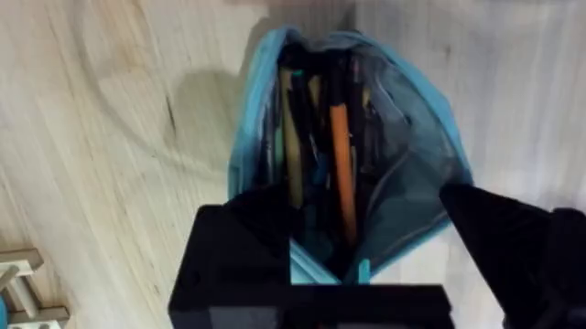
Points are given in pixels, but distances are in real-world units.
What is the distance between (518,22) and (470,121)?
0.249 ft

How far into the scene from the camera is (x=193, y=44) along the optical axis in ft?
0.764

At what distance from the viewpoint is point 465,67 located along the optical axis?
251 millimetres

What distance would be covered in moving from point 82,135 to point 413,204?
246mm

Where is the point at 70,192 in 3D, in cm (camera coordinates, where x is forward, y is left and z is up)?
(27.2, 17.9, -2.0)

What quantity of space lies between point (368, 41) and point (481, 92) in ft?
0.385

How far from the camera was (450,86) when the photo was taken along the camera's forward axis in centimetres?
25.7

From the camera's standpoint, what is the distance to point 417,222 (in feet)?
0.691

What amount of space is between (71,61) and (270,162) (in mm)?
155

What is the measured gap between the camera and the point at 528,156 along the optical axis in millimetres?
286

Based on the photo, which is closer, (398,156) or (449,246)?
(398,156)

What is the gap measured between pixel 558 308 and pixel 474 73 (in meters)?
0.175

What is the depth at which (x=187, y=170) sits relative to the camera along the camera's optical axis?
27.1 centimetres

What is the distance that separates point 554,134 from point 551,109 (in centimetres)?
2.4

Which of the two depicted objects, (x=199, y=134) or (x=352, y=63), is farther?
(x=199, y=134)

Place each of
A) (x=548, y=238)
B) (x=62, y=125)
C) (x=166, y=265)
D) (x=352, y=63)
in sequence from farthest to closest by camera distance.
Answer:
(x=166, y=265)
(x=62, y=125)
(x=352, y=63)
(x=548, y=238)

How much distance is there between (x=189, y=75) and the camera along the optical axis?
241 mm

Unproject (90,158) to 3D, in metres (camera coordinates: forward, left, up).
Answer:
(0.262, 0.157, 0.007)

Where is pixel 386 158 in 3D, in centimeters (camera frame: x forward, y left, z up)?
(22.9, -6.6, 0.6)

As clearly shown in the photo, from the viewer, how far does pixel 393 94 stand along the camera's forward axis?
21.4 cm

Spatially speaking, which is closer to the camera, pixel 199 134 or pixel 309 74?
pixel 309 74

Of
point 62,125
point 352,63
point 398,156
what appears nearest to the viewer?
point 352,63

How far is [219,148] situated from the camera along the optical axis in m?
0.265
